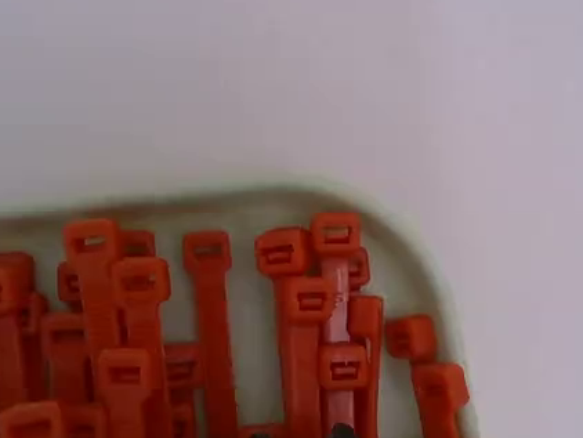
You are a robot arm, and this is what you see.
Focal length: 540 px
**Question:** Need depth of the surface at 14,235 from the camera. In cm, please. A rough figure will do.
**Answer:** 10 cm from the camera.

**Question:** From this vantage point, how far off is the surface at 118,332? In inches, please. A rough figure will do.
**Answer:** Somewhere near 4 in.

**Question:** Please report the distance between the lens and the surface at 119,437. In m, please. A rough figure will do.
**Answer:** 0.09 m from the camera.

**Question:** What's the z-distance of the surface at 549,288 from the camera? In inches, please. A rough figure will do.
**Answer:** I'd estimate 5 in.

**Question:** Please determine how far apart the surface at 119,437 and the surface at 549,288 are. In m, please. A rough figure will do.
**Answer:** approx 0.10 m

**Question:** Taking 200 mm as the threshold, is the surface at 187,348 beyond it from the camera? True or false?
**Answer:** False.

